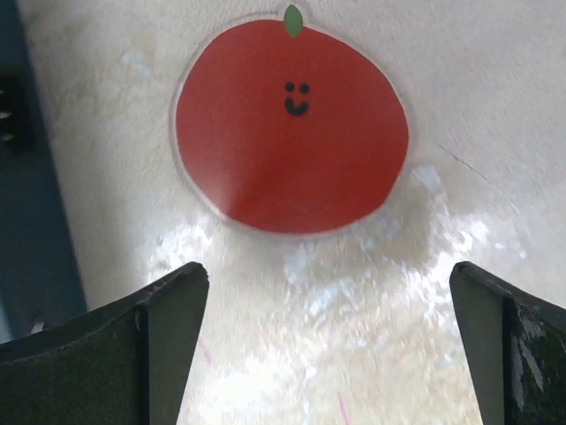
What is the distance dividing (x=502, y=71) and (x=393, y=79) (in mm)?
39

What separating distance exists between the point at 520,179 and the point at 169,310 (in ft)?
0.438

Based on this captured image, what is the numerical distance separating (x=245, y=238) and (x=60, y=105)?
8.2 cm

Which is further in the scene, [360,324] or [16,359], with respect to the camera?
[360,324]

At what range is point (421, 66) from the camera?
0.484 ft

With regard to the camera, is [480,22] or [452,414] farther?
[452,414]

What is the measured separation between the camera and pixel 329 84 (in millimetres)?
152

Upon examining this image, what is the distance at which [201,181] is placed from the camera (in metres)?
0.166

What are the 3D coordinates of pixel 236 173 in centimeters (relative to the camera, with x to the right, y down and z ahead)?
(-1.7, -1.5, 16.4)

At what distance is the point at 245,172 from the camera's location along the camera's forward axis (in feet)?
0.537

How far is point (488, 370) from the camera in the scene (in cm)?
10.9

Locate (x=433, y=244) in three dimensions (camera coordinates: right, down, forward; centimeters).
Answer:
(6.1, 1.3, 16.5)

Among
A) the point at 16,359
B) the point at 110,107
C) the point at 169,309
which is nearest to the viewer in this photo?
the point at 16,359

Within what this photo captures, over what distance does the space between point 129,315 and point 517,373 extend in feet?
0.295

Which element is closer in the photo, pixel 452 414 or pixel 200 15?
pixel 200 15

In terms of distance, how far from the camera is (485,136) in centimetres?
15.2

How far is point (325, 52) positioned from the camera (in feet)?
0.489

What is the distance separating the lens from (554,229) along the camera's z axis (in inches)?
6.23

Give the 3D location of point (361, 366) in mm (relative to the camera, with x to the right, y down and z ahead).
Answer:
(35, 68, 183)

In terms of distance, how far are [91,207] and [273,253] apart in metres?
0.073

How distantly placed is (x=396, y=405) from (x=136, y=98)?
16.9 cm

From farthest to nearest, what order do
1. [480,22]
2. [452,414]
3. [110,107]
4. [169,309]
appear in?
[452,414] → [110,107] → [480,22] → [169,309]

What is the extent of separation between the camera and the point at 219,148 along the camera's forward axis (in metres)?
0.162
